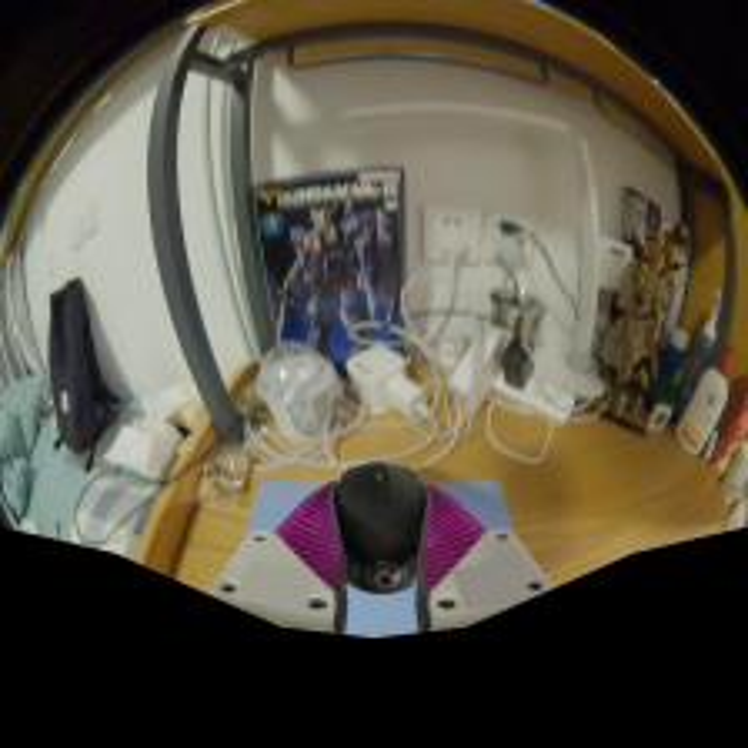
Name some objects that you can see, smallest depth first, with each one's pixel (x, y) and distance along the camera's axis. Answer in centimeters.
- blue mouse pad: [368, 616], 18.2 cm
- clear plastic bag: [225, 479], 28.9 cm
- clear plastic container: [298, 385], 31.6 cm
- white power adapter: [472, 379], 33.0 cm
- white power strip: [555, 405], 33.2 cm
- Gundam model box: [332, 245], 33.9 cm
- white power adapter: [379, 375], 36.5 cm

